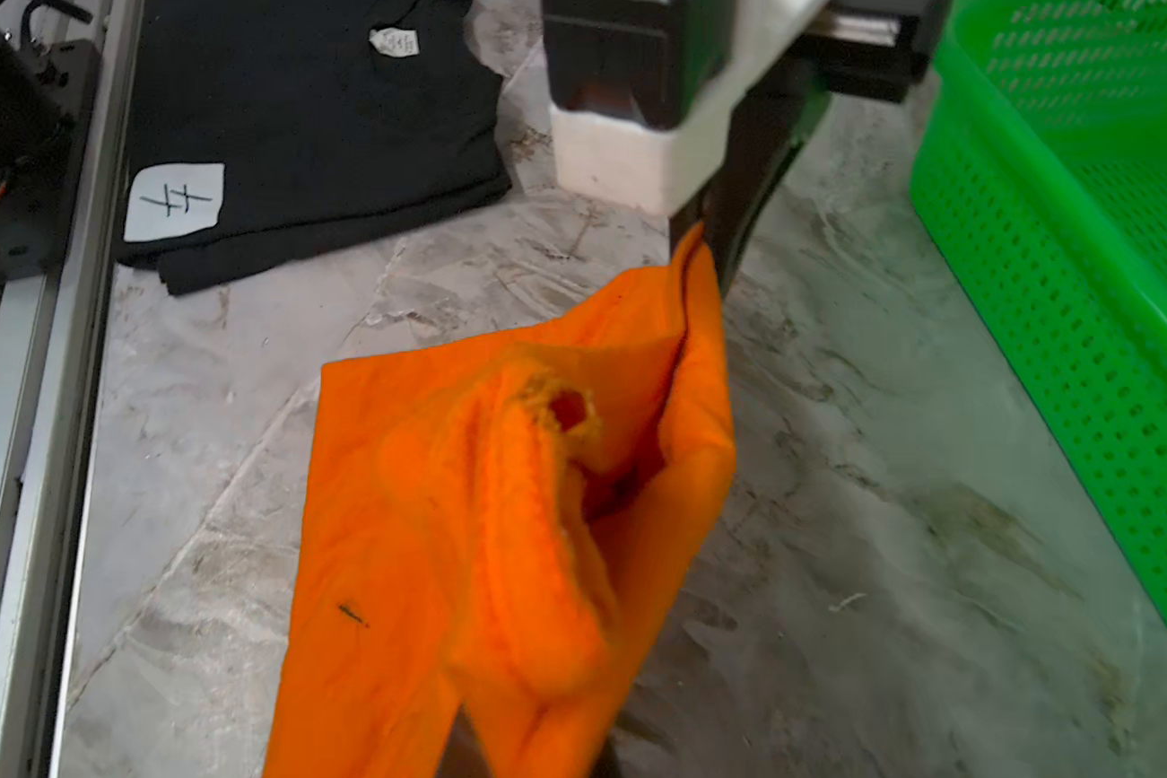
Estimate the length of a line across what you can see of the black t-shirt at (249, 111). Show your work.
Physical size ≈ 21.7 cm
Opposite edges: (126, 147), (468, 48)
Size in pixels = √((468 − 126)² + (147 − 48)²) = 356 px
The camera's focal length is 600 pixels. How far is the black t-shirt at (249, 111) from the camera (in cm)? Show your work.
Depth = focal length × physical size ÷ size in pixels = 600 × 21.7 ÷ 356 = 36.6 cm
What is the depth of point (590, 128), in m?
0.12
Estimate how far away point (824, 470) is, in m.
0.27
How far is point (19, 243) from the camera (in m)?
0.34
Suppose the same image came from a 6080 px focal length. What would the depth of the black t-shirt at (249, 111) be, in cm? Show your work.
Depth = focal length × physical size ÷ size in pixels = 6080 × 21.7 ÷ 356 = 370.6 cm
